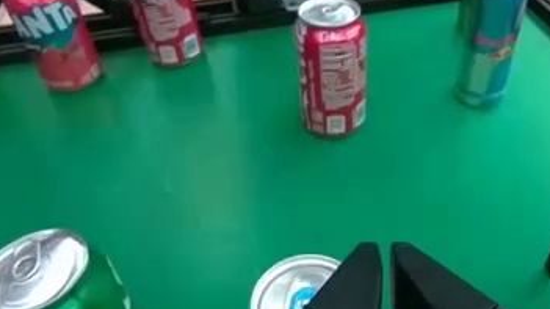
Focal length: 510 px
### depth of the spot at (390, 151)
It's roughly 487mm from the lens.

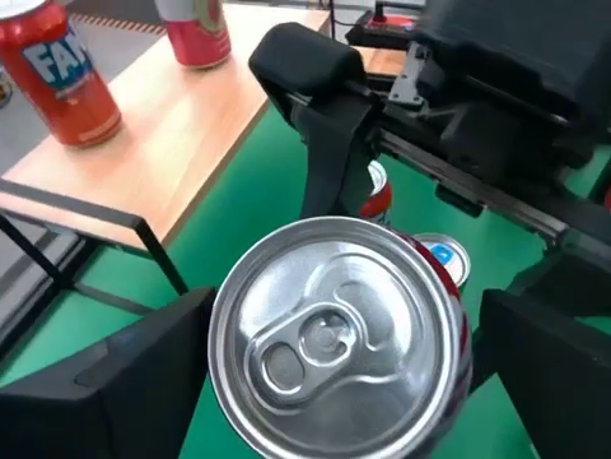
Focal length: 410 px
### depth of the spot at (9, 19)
It's roughly 310mm from the lens.

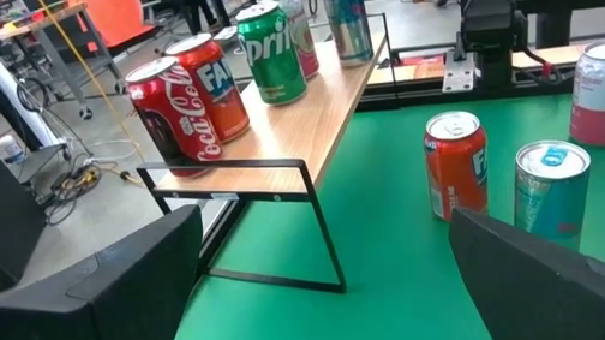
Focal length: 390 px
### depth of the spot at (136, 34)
It's roughly 5075mm from the lens.

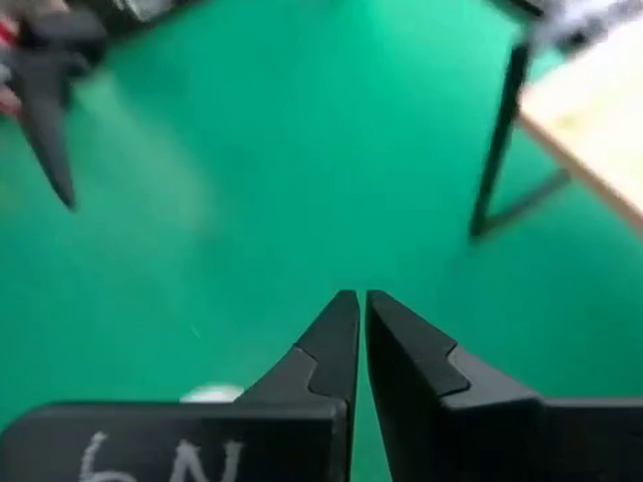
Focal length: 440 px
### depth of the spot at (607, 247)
It's roughly 314mm from the lens.

